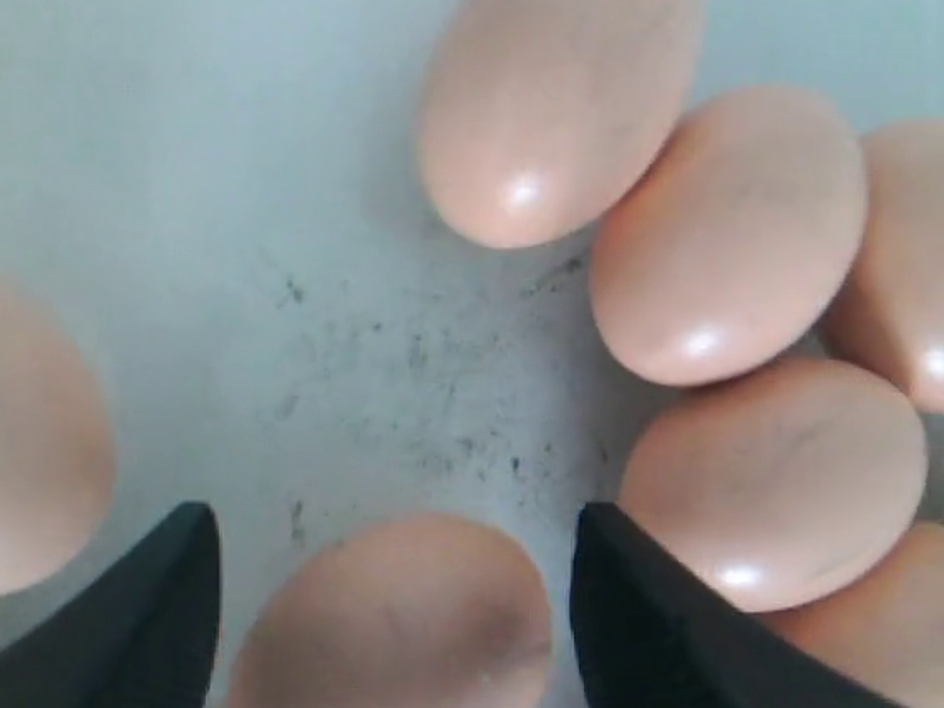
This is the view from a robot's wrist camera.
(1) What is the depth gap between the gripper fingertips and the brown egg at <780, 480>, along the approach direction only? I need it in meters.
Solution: Approximately 0.018 m.
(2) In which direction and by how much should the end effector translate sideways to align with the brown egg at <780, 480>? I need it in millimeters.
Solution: Right by 62 mm.
